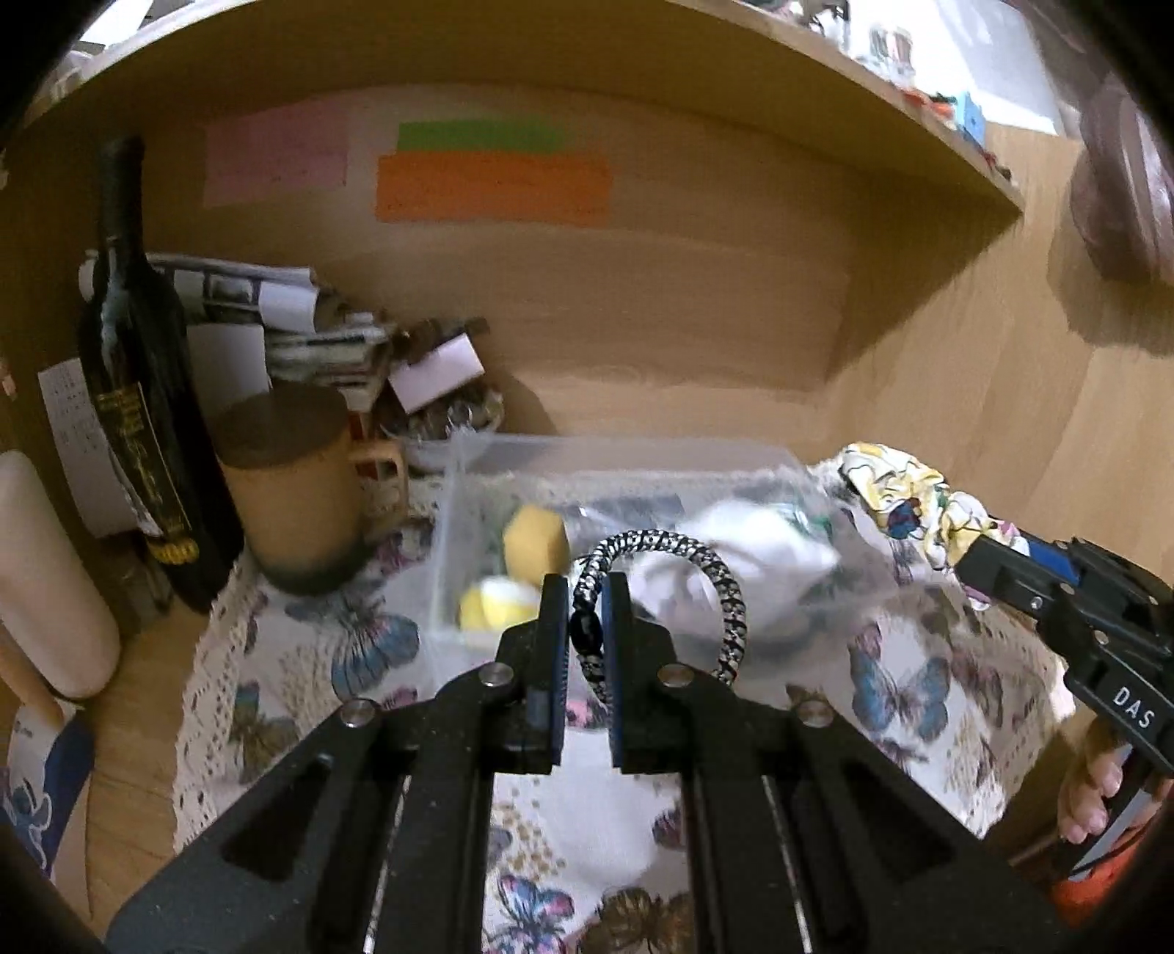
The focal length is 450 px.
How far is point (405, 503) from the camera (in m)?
0.263
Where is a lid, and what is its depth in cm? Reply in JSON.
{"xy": [275, 428], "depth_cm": 20.6}
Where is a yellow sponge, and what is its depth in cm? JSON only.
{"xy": [536, 544], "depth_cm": 22.4}
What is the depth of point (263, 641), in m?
0.207
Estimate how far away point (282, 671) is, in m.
0.195
